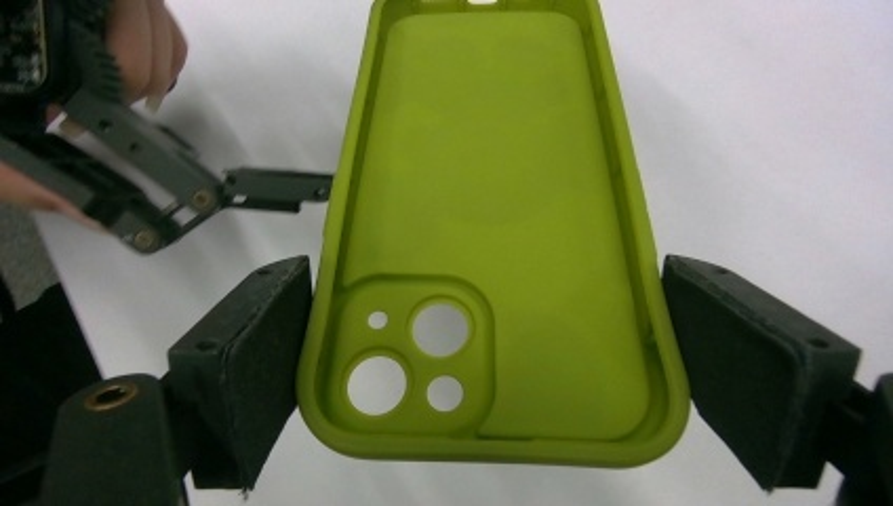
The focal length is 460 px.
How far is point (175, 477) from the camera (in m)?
0.049
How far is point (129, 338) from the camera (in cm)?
21.0
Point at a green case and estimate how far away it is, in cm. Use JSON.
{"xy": [491, 243], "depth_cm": 10.2}
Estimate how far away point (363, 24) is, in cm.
25.8
